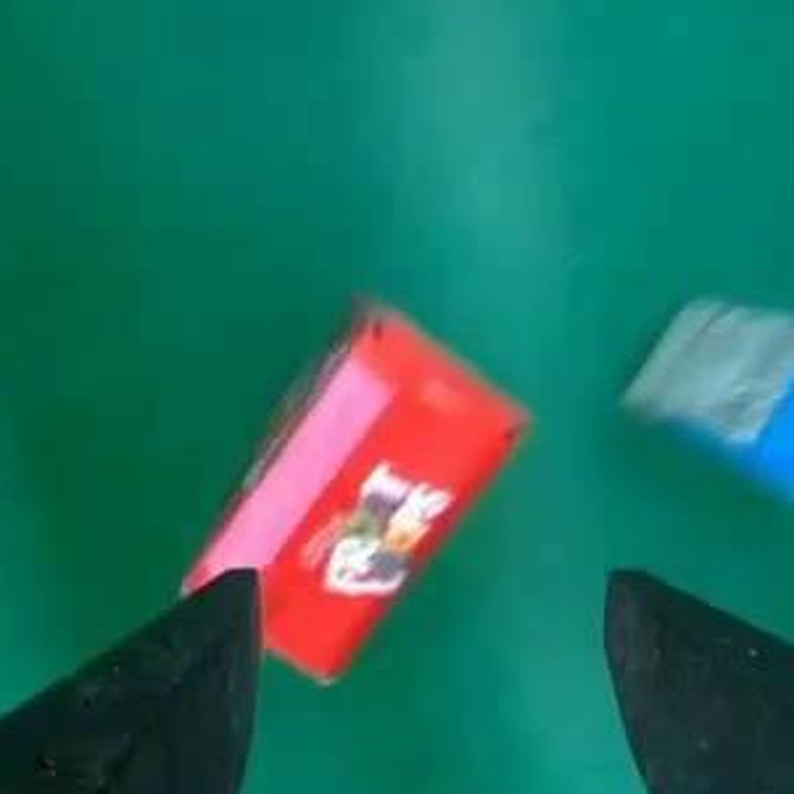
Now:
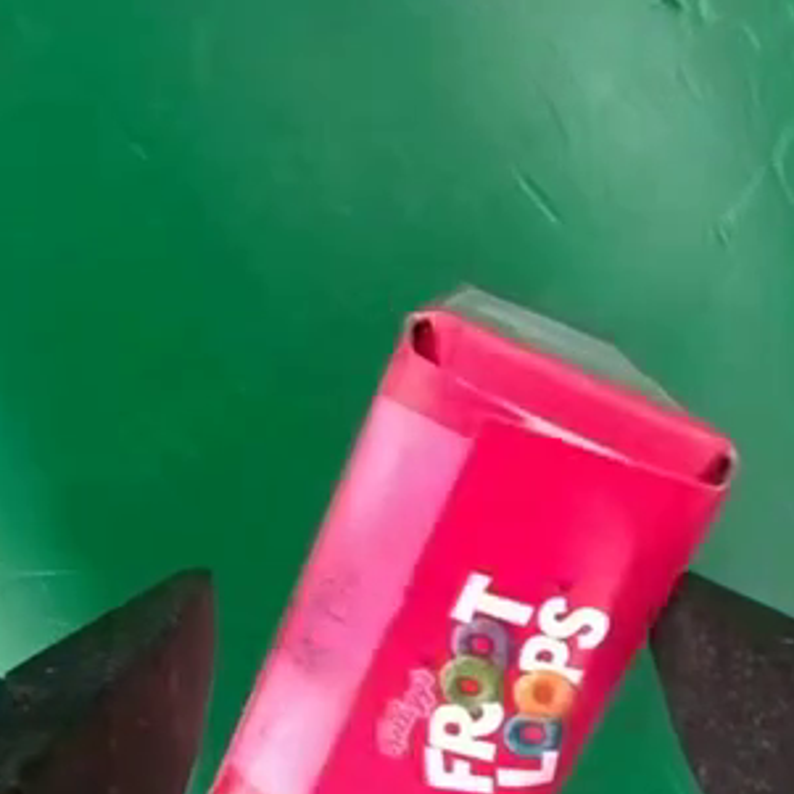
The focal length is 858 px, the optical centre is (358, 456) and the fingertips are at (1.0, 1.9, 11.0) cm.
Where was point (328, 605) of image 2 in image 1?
[291, 466]
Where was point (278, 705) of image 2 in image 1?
[244, 527]
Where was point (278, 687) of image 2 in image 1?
[248, 512]
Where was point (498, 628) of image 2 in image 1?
[385, 498]
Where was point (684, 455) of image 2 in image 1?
[501, 418]
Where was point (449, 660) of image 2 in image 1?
[355, 512]
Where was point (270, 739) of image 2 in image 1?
[236, 544]
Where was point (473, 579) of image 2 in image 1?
[378, 467]
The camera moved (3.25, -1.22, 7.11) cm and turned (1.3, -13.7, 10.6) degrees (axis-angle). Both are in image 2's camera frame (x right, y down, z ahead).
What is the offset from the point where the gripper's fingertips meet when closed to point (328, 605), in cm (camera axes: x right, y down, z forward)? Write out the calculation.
Match in image 1: (291, 466)
Lens distortion: small
With the camera's turn undone = (291, 466) rotated by (-1.3, 13.7, -10.6) degrees = (501, 479)
Shift in x = 501 - 328 = 173 px
Pixels from centre = 501 - 358 = 143 px
Depth = (focal length * move right - pixels from centre * move ahead) / shift = (858 * 3.25 - 143 * 7.11) / 173 = (2788.5 - 1016.73) / 173 = 1771.77 / 173 = 10.2 cm
Right of the camera = (x - centre x) * depth / focal length = (328 - 358) * 10.2 / 858 = -0.4 cm
Down from the camera = (y - centre y) * depth / focal length = (605 - 456) * 10.2 / 858 = 1.8 cm
Offset = (right, down, depth) - fingertips = (-0.4, 1.8, 10.2) - (1.0, 1.9, 11.0) = (-1.4, -0.1, -0.8) cm
Between the fingers? yes
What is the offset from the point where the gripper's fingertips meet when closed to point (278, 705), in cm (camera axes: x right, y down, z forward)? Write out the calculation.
Match in image 1: (244, 527)
Lens distortion: small
With the camera's turn undone = (244, 527) rotated by (-1.3, 13.7, -10.6) degrees = (466, 547)
Shift in x = 466 - 278 = 188 px
Pixels from centre = 466 - 358 = 108 px
Depth = (focal length * move right - pixels from centre * move ahead) / shift = (858 * 3.25 - 108 * 7.11) / 188 = (2788.5 - 767.88) / 188 = 2020.62 / 188 = 10.7 cm
Right of the camera = (x - centre x) * depth / focal length = (278 - 358) * 10.7 / 858 = -1.0 cm
Down from the camera = (y - centre y) * depth / focal length = (705 - 456) * 10.7 / 858 = 3.1 cm
Offset = (right, down, depth) - fingertips = (-1.0, 3.1, 10.7) - (1.0, 1.9, 11.0) = (-2.0, 1.2, -0.3) cm
Between the fingers? maybe
